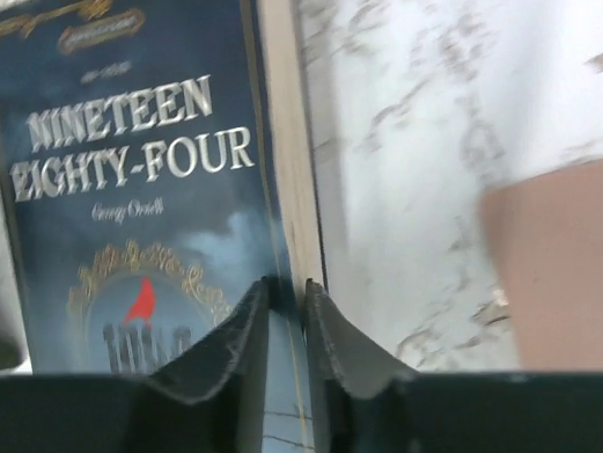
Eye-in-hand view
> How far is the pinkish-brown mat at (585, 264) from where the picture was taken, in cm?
13.8cm
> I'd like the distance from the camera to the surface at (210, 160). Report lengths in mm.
159mm
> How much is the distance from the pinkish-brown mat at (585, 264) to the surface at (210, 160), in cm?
12.5cm
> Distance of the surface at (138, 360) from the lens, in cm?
18.5cm
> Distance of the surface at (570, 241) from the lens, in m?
0.139m
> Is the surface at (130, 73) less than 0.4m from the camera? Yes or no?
yes
